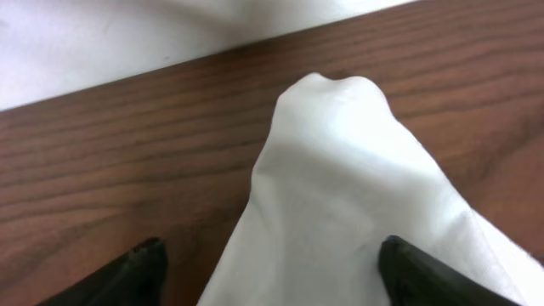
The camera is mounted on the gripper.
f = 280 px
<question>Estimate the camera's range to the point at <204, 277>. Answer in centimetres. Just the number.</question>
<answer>10.6</answer>
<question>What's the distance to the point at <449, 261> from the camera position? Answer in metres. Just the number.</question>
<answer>0.095</answer>
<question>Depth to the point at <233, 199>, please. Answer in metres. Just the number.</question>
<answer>0.114</answer>
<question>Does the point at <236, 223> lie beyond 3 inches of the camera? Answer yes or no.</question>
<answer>yes</answer>
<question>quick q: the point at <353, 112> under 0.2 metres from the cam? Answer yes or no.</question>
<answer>yes</answer>
